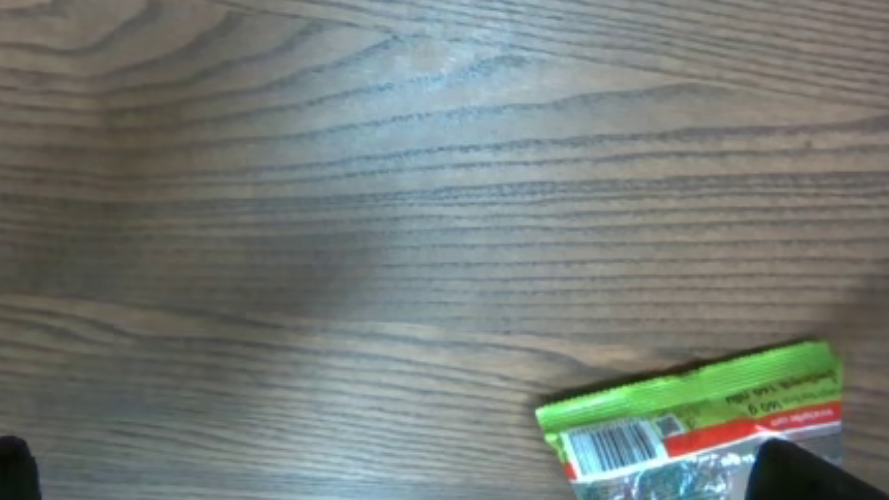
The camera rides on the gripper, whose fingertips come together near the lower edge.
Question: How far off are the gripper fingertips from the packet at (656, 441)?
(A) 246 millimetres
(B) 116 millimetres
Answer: A

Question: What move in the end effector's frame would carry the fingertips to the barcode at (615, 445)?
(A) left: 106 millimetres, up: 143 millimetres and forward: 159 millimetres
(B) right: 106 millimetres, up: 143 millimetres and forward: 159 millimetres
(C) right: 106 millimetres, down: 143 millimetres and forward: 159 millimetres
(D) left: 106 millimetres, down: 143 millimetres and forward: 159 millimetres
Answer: C

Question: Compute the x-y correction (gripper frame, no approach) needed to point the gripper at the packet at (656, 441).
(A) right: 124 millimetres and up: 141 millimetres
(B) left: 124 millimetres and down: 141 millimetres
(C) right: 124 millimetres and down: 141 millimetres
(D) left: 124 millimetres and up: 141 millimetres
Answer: C

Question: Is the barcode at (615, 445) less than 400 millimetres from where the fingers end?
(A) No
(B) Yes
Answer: B

